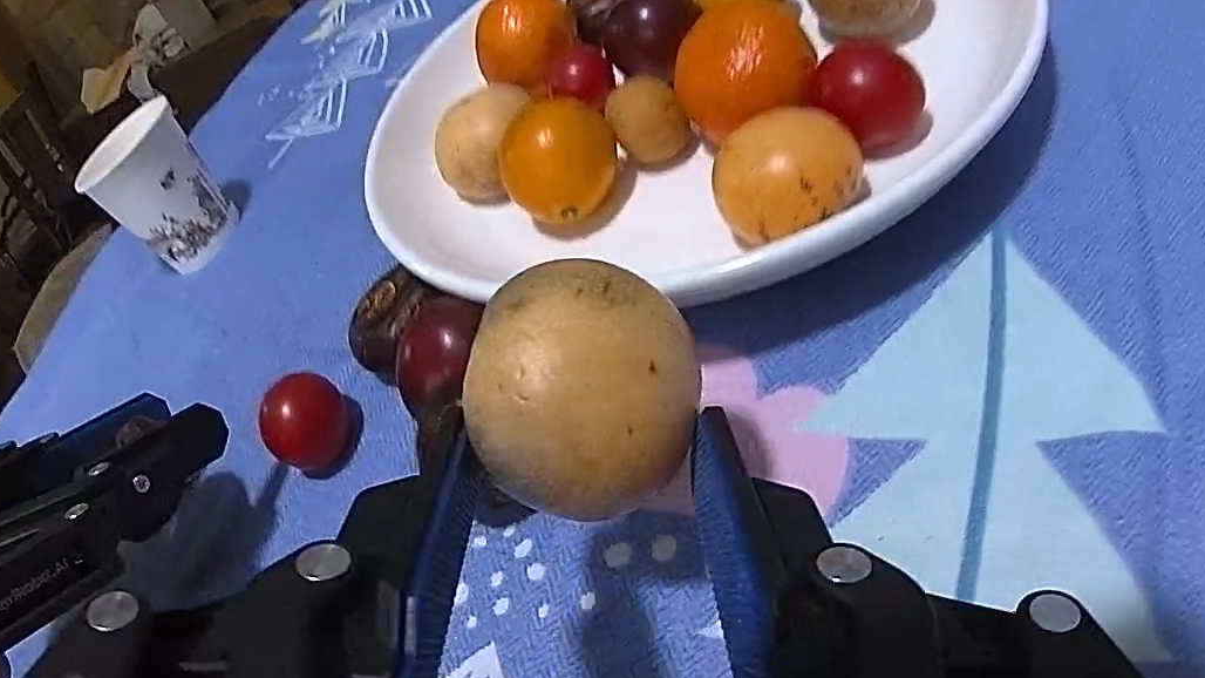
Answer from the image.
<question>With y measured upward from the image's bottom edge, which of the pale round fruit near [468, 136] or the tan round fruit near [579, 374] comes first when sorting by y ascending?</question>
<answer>the tan round fruit</answer>
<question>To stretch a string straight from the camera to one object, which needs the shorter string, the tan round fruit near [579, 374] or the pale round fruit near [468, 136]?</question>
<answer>the tan round fruit</answer>
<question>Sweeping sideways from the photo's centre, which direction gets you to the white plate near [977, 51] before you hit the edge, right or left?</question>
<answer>right</answer>
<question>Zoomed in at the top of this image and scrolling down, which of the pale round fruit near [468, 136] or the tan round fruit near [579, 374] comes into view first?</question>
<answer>the pale round fruit</answer>
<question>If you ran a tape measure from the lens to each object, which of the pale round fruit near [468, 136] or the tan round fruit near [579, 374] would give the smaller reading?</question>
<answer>the tan round fruit</answer>
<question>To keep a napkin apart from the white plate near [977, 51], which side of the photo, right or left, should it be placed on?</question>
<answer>left</answer>
